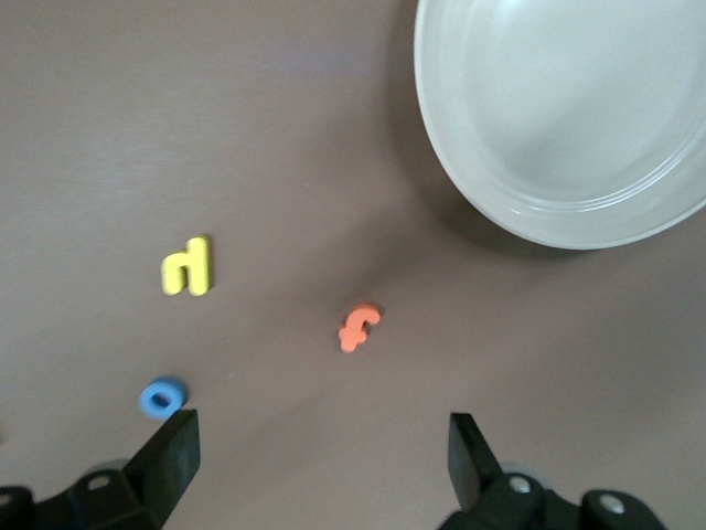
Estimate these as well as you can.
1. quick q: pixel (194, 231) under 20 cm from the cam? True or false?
False.
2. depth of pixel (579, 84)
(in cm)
22.6 cm.
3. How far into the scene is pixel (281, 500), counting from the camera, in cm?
29.9 cm.
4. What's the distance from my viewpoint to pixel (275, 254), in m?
0.246 m.
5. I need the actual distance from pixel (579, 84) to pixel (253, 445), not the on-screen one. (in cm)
29.3 cm.
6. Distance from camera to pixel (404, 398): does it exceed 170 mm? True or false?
True.
